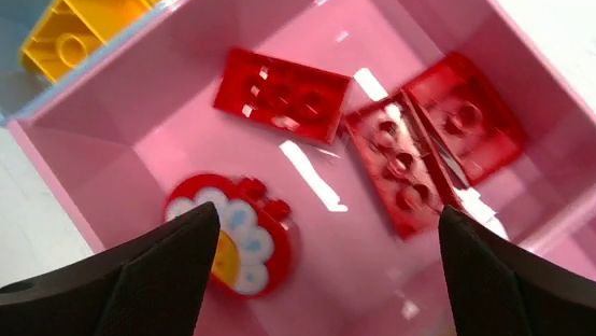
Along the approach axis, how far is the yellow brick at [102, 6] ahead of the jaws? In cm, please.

roughly 7 cm

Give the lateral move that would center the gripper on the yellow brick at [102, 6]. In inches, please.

4 in left

